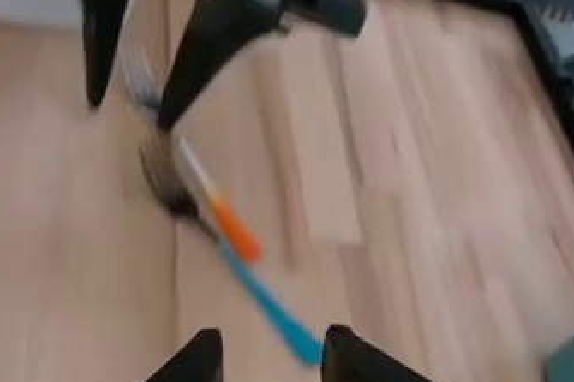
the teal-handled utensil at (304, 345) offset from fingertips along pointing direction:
20.2 cm.
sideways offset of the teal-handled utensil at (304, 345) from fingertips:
Right 3.6 cm.
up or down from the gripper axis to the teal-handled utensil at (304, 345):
Down.
